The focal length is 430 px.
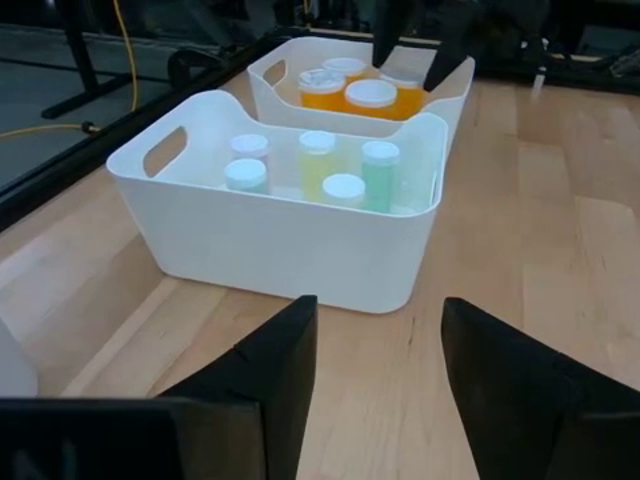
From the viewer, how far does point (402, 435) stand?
0.678 ft

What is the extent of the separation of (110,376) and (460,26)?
0.361m

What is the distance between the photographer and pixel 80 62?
2471mm

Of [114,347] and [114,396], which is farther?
[114,347]

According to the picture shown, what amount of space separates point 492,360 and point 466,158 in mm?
386

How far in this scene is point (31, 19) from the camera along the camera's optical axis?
3549mm

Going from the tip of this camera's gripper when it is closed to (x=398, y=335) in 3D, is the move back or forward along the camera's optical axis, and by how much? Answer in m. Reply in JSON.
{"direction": "forward", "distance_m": 0.146}

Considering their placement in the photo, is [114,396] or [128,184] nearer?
[114,396]

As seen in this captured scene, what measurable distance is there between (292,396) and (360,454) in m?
0.143

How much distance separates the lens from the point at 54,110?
2.362 metres

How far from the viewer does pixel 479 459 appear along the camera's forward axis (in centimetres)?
8.2

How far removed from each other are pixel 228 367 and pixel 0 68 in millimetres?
3707

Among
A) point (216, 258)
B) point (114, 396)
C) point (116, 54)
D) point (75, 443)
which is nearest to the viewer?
point (75, 443)

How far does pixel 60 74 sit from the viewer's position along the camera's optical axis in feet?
9.315

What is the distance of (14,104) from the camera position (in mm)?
2445

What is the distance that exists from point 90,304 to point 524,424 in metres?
0.275

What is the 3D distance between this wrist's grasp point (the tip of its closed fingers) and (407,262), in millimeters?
131

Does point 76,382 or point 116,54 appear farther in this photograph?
point 116,54

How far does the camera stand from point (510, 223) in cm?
34.1

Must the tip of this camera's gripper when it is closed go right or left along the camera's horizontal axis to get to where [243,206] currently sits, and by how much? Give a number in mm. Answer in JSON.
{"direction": "left", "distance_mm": 57}

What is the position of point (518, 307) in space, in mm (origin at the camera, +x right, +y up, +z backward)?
(128, -43, -271)

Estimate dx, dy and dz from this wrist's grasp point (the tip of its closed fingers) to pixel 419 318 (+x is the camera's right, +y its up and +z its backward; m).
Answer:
(0.046, -0.028, -0.156)

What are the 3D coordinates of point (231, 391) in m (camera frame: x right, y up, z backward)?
(-0.013, -0.022, -0.062)

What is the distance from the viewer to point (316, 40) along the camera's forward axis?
1.544 ft

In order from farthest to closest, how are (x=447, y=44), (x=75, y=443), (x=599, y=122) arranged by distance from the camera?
(x=599, y=122), (x=447, y=44), (x=75, y=443)

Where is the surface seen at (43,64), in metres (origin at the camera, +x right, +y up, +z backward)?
(-1.866, 1.185, -3.003)

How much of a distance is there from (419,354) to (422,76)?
31.7 cm
